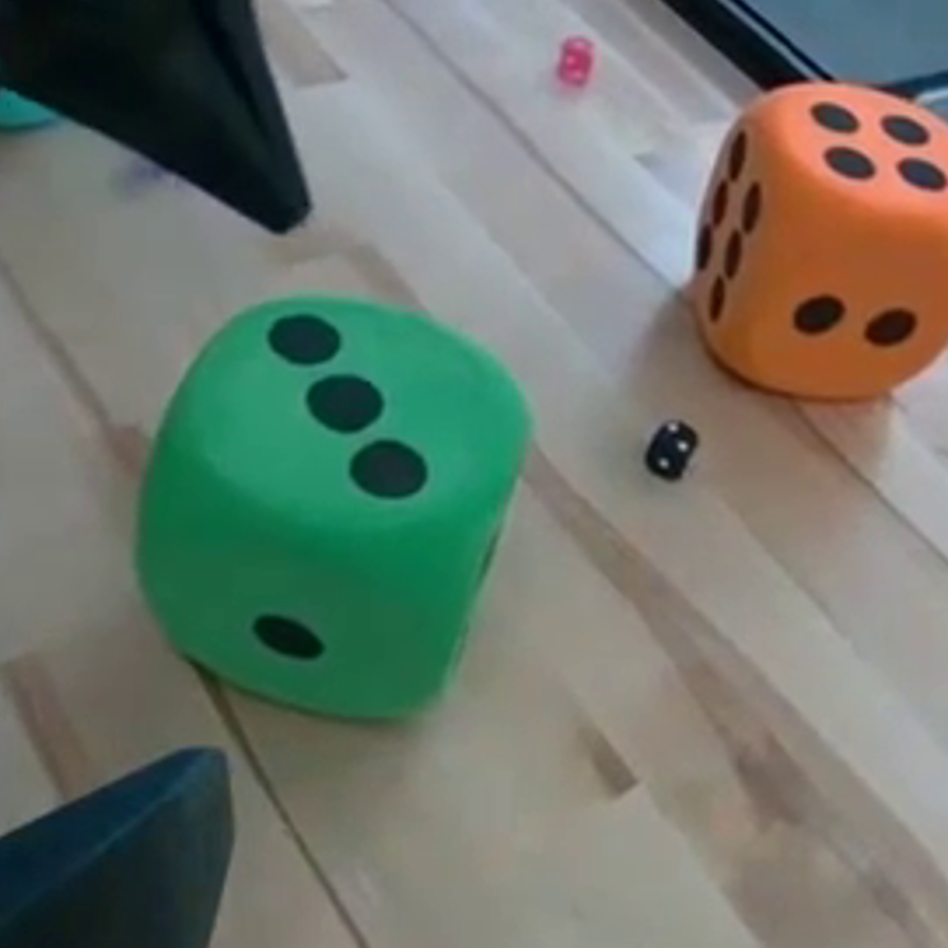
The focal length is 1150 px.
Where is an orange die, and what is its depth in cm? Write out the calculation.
Pixel: (848, 232)
Opposite edges: (803, 400), (880, 91)
Size in the image = sqrt((880 - 803)^2 + (400 - 91)^2) = 318 px
Real size: about 10.7 cm
Distance from the camera = focal length * real size / size in the image = 1150 * 10.7 / 318 = 38.7 cm
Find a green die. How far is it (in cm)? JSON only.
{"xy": [330, 512], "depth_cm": 24.4}
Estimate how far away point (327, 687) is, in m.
0.286
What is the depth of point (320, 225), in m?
0.416
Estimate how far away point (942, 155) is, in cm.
37.8
